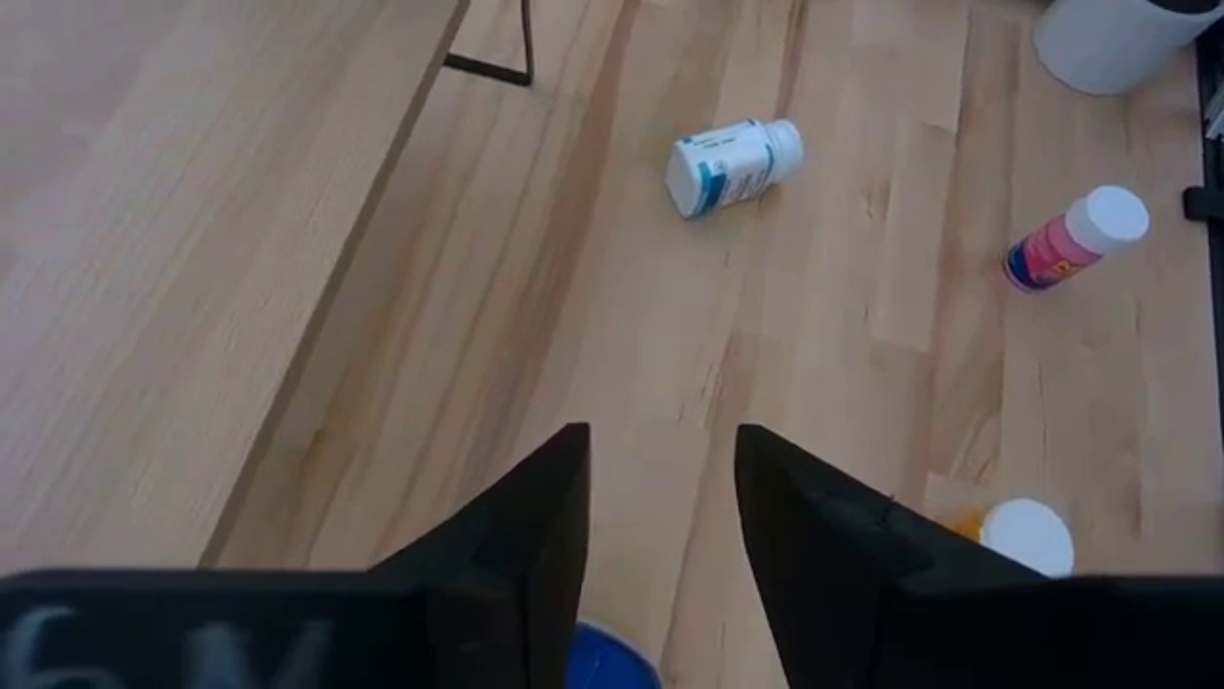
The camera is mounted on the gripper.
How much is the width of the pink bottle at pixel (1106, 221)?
3.5 cm

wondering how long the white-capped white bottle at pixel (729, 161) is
9.1 cm

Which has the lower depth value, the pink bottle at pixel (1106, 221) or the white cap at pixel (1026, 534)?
the white cap

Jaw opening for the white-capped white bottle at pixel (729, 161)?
4.8 cm

